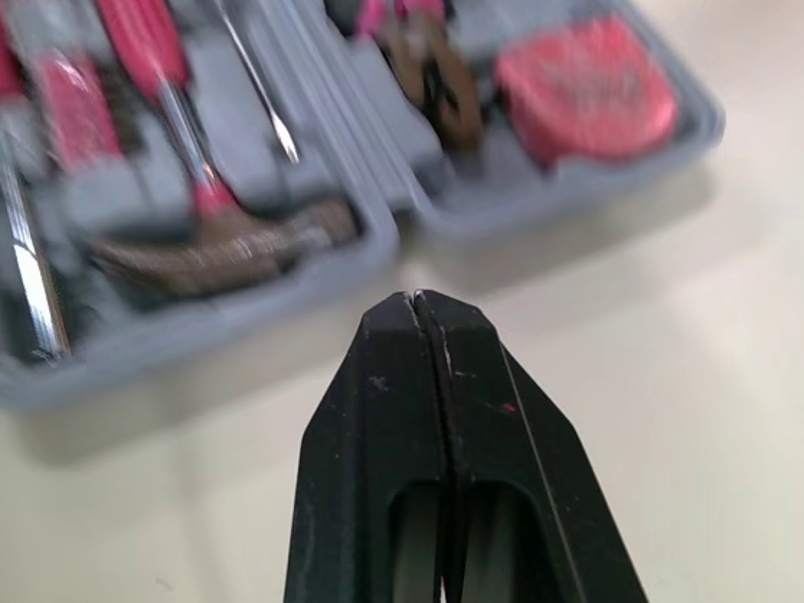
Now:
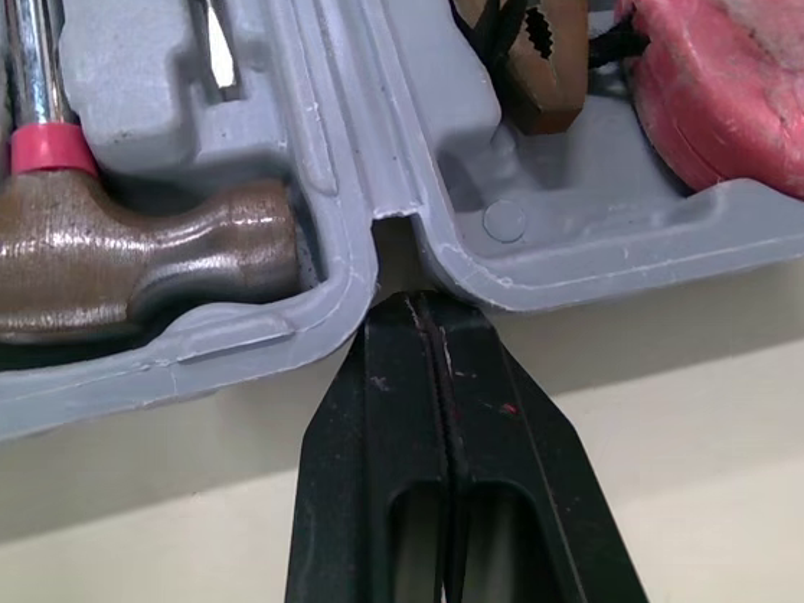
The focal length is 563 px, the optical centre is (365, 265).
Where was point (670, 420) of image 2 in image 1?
[564, 290]
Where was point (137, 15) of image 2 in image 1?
[242, 123]
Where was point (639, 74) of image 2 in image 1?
[510, 114]
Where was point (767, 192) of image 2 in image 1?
[582, 161]
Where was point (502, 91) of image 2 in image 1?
[440, 133]
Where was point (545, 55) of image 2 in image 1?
[458, 112]
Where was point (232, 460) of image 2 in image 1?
[335, 346]
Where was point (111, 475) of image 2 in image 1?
[271, 365]
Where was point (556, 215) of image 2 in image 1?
[481, 193]
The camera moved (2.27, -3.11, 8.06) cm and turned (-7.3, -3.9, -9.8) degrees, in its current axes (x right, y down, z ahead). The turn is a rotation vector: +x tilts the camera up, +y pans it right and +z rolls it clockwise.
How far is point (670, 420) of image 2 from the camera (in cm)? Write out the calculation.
In image 1: (564, 290)
Lens distortion: small
Without the rotation = (564, 290) rotated by (7.3, 3.9, 9.8) degrees = (607, 256)
Disparity in y = 256 - 420 = -164 px
Pixels from centre = 256 - 265 = -9 px
Depth = (focal length * move down - pixels from centre * move ahead) / disparity = (563 * (-3.11) - (-9) * 8.06) / (-164) = (-1750.93 - (-72.54)) / (-164) = -1678.39 / (-164) = 10.2 cm
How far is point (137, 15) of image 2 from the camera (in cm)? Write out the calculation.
In image 1: (242, 123)
Lens distortion: small
Without the rotation = (242, 123) rotated by (7.3, 3.9, 9.8) degrees = (310, 30)
Disparity in x = 310 - 137 = 173 px
Pixels from centre = 310 - 365 = -55 px
Depth = (focal length * move right - pixels from centre * move ahead) / disparity = (563 * 2.27 - (-55) * 8.06) / 173 = (1278.01 - (-443.3)) / 173 = 1721.31 / 173 = 9.9 cm
